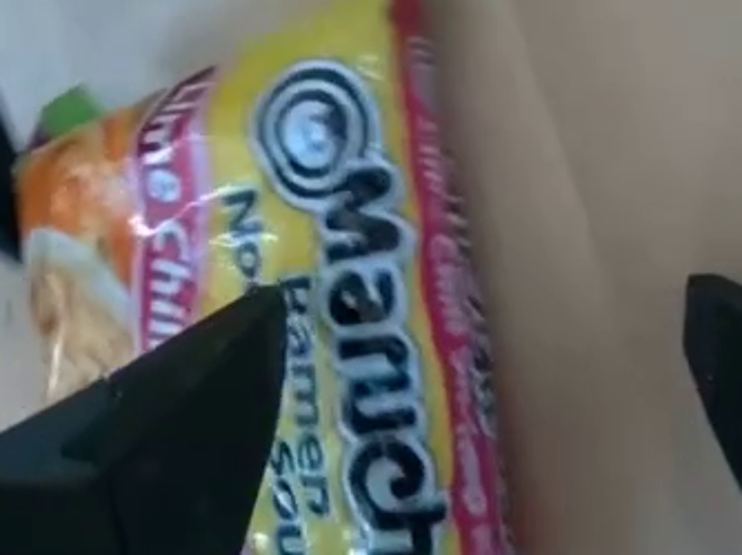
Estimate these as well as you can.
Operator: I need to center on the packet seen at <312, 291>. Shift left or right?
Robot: left
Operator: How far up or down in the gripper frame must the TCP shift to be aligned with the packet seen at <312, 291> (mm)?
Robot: 2 mm up
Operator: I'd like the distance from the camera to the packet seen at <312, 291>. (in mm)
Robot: 114 mm
